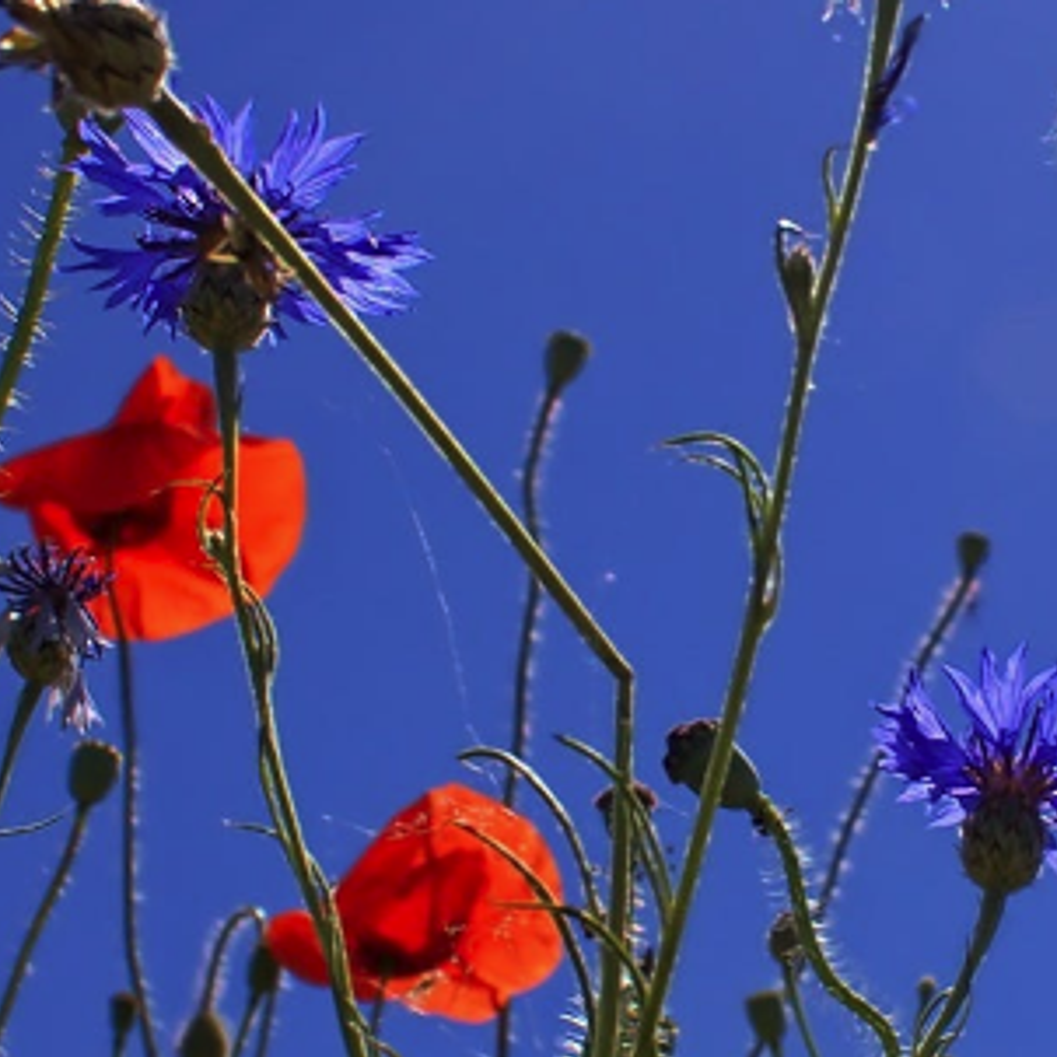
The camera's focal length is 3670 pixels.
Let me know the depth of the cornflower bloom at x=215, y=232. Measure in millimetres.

About 480 mm

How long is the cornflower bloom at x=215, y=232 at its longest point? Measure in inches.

About 1.7 in

